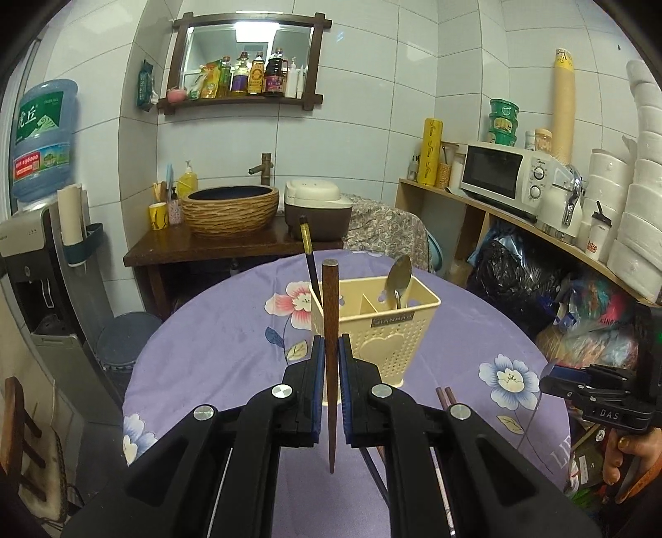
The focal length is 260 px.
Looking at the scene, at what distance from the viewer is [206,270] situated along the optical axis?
43.08 inches

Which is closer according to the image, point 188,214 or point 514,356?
point 514,356

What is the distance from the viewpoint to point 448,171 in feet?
3.609

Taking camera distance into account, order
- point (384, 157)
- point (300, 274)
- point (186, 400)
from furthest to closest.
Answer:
point (384, 157)
point (300, 274)
point (186, 400)

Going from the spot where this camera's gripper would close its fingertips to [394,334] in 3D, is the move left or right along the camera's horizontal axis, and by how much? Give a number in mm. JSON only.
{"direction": "right", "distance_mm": 69}

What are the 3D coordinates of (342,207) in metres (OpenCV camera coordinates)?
(0.035, -0.228, 0.804)

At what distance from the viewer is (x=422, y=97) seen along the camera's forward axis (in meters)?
1.124

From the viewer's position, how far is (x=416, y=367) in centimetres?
37.9

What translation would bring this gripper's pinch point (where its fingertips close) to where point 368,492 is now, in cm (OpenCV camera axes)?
(4.0, 19.9, 7.1)

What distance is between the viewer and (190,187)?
95.8cm

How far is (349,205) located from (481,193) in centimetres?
60.7

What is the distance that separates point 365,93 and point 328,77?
214mm

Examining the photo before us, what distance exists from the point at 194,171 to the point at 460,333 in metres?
1.211

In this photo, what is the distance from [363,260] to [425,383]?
396mm

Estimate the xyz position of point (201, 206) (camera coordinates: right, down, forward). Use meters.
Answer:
(-0.418, -0.229, 0.716)

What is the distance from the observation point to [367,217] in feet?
3.081

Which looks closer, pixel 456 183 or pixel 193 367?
pixel 193 367

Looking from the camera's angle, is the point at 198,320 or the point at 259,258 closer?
the point at 198,320

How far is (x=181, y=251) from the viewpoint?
28.08 inches

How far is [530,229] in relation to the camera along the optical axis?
2.084 ft

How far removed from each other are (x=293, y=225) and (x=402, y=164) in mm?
850

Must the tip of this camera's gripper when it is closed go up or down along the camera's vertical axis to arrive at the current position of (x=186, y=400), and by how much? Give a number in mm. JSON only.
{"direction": "down", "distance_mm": 132}

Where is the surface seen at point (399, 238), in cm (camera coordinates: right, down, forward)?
(25.9, -15.3, 95.3)

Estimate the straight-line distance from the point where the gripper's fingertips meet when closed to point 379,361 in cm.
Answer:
18.3

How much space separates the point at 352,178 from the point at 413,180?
0.341 metres

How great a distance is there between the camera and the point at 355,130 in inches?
44.71

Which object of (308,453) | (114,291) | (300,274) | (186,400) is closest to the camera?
(308,453)
